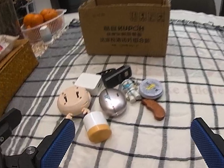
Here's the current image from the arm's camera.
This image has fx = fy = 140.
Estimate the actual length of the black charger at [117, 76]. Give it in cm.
7.0
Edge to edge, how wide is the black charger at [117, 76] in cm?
3.9
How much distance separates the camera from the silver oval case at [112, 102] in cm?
25.3
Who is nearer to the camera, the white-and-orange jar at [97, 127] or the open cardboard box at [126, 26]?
white-and-orange jar
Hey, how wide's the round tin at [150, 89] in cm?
4.9
